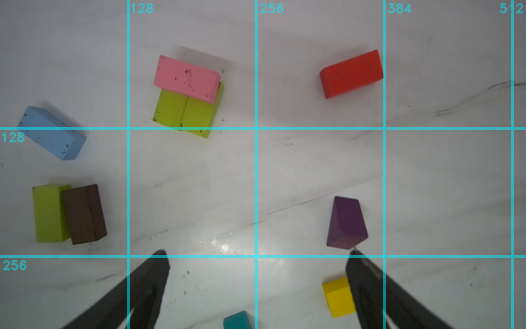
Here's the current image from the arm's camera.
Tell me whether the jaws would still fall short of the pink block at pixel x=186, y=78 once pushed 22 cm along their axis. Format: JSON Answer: {"estimate": false}
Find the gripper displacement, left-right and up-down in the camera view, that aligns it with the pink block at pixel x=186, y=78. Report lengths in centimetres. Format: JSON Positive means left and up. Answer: {"left_cm": 6.7, "up_cm": 6.9}
